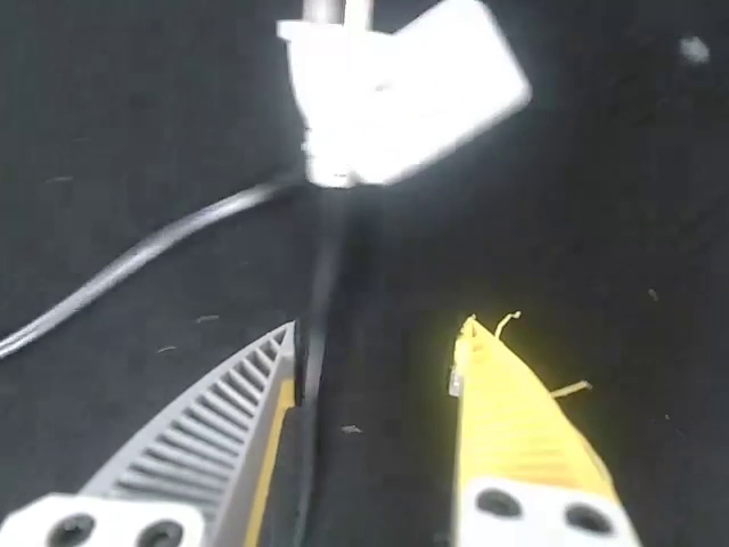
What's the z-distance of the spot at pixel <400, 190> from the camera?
Its depth is about 0.163 m.
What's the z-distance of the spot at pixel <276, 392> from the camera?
Its depth is about 0.108 m.
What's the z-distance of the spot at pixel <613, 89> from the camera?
Its depth is about 0.163 m.
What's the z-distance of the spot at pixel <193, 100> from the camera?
Its depth is about 0.157 m.
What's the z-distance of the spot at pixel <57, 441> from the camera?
Its depth is about 0.163 m.
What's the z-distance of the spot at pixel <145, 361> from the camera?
Its depth is about 0.163 m.
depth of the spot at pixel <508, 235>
Somewhere near 0.166 m.
